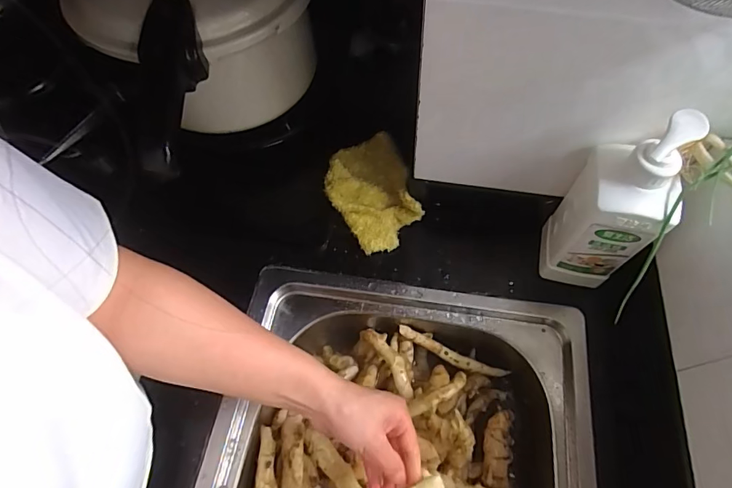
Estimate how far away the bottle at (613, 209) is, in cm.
45.2
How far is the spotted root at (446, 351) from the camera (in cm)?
59.0
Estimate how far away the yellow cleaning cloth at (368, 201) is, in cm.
60.4
